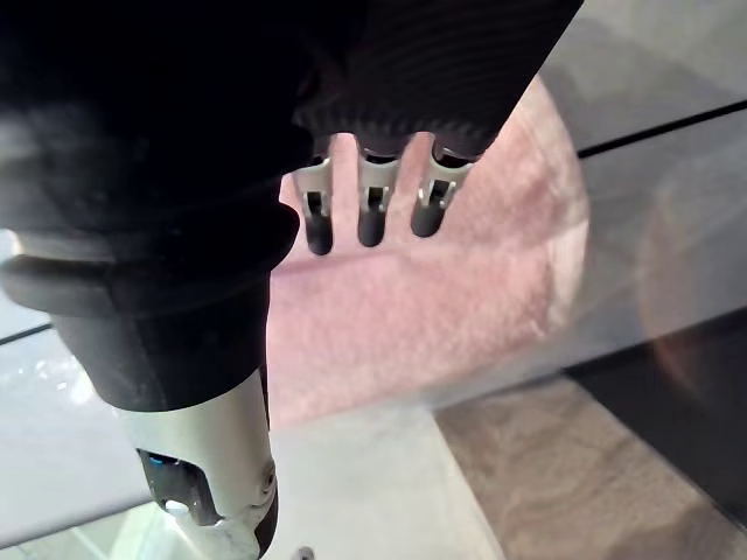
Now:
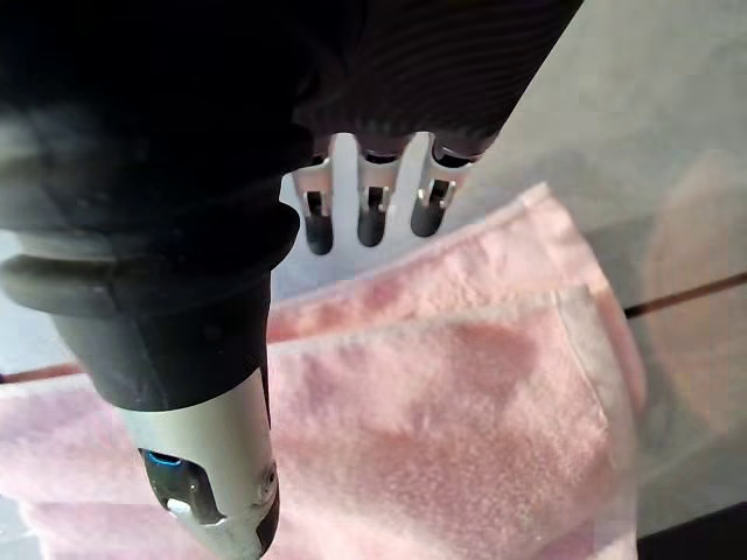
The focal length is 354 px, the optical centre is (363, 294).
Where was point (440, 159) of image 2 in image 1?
on the gripper
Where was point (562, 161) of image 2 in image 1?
hidden
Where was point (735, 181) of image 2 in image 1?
[679, 53]
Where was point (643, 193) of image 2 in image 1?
[598, 62]
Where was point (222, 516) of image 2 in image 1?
on the gripper
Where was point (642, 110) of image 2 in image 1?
out of view
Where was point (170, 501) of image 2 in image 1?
on the gripper
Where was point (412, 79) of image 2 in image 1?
on the gripper
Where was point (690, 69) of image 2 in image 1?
out of view
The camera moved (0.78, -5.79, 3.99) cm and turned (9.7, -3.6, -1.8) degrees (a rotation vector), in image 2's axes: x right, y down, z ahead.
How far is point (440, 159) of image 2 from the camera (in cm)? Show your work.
In image 1: it moves with the camera, so can't triangulate
Depth by eye ≈ 11.8 cm
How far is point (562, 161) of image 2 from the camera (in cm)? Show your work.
In image 1: hidden, so can't triangulate
Depth by eye ≈ 25.7 cm
